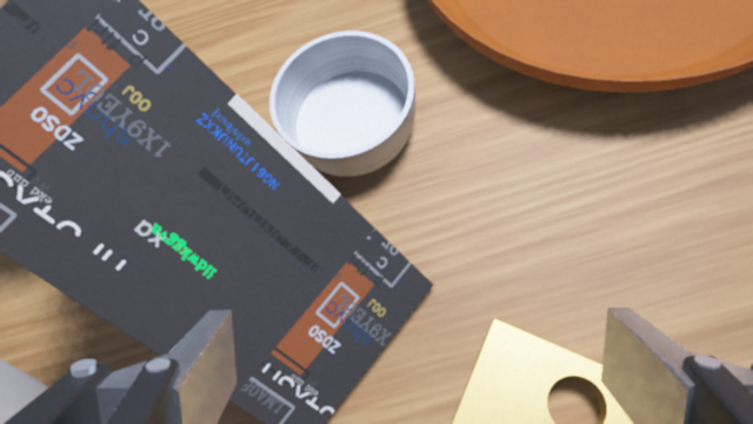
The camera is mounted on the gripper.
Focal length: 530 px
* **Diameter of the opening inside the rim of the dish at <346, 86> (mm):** 64
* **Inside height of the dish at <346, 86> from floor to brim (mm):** 25
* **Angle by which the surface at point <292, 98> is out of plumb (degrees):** 8
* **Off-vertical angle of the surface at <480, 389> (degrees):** 90
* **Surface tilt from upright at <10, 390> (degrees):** 11
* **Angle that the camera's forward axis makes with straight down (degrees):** 23
